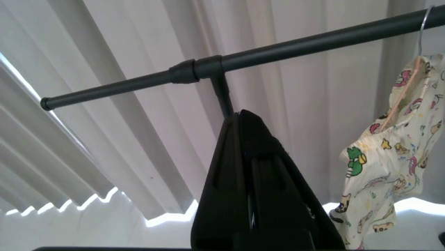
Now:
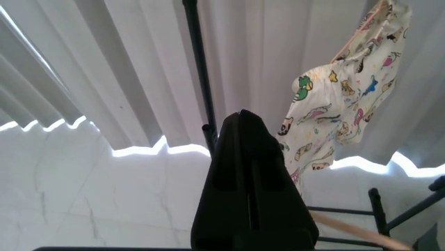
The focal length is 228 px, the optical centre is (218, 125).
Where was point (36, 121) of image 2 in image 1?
[70, 201]
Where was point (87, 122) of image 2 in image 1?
[119, 193]
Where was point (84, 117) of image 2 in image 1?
[116, 188]
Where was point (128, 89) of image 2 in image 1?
[157, 159]
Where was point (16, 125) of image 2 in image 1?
[52, 206]
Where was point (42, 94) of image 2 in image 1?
[77, 173]
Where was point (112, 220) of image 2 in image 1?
out of view
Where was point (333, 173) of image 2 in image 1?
hidden
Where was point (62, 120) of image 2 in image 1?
[95, 196]
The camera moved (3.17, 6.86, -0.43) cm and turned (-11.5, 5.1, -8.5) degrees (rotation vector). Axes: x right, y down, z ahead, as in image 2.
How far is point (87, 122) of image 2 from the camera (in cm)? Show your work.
In image 1: (119, 193)
Lens distortion: small
Corrected for the turn = (119, 193) rotated by (11.5, -5.1, 8.5) degrees = (92, 131)
Shift in y = 131 - 122 = 9 px, too small to triangulate
Depth ≈ 164.6 cm
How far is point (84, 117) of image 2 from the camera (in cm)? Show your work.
In image 1: (116, 188)
Lens distortion: small
Corrected for the turn = (116, 188) rotated by (11.5, -5.1, 8.5) degrees = (89, 125)
Shift in y = 125 - 117 = 8 px, too small to triangulate
Depth ≈ 165.1 cm
